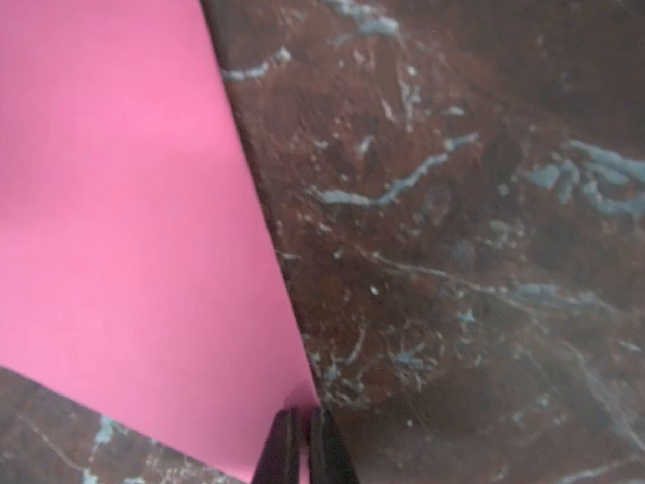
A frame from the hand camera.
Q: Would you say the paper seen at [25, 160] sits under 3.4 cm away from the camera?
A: No
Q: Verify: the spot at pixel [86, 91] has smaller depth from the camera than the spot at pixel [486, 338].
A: Yes
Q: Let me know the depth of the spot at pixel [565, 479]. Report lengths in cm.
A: 10.9
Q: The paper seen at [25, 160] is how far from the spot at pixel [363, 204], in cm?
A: 7.8
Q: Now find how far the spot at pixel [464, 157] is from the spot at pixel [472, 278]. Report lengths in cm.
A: 2.8
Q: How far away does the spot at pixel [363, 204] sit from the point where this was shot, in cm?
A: 8.4
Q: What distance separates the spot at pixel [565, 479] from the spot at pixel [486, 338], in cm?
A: 5.0
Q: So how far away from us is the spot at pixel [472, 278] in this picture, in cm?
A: 9.1
